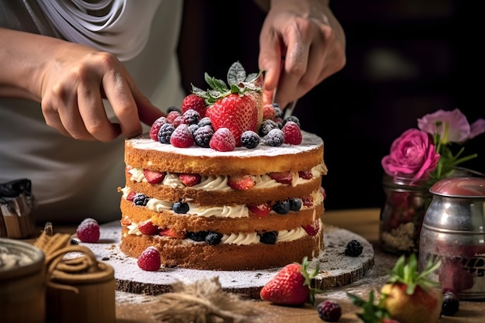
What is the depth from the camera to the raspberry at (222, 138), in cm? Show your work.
Opposite edges: (209, 143), (235, 143)
Physical span across the view ≈ 7.7 cm
Span in pixels = 235 - 209 = 26 px
Focal length ≈ 800 px
Depth = focal length × physical span / span in pixels = 800 × 7.7 / 26 = 236.9 cm
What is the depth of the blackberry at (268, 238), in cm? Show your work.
Opposite edges: (260, 237), (277, 237)
Physical span across the view ≈ 5.2 cm
Span in pixels = 277 - 260 = 17 px
Depth = focal length × physical span / span in pixels = 800 × 5.2 / 17 = 244.7 cm
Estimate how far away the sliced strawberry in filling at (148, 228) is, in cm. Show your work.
Opposite edges: (137, 227), (158, 227)
Physical span across the view ≈ 6.0 cm
Span in pixels = 158 - 137 = 21 px
Depth = focal length × physical span / span in pixels = 800 × 6.0 / 21 = 228.6 cm
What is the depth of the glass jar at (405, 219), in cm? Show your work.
Opposite edges: (409, 178), (398, 254)
Physical span across the view ≈ 25.1 cm
Span in pixels = √((409 - 398)² + (254 - 178)²) = 77 px
Depth = focal length × physical span / span in pixels = 800 × 25.1 / 77 = 260.8 cm
